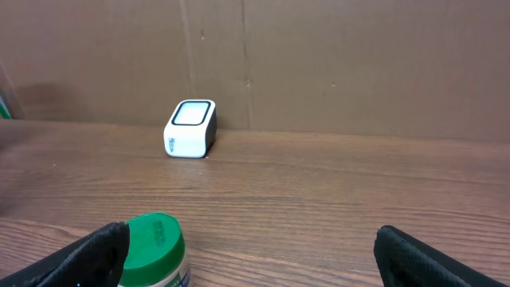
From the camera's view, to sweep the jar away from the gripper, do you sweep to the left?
Yes.
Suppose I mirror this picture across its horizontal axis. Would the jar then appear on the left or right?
Left.
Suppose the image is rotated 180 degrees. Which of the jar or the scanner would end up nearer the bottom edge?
The scanner.
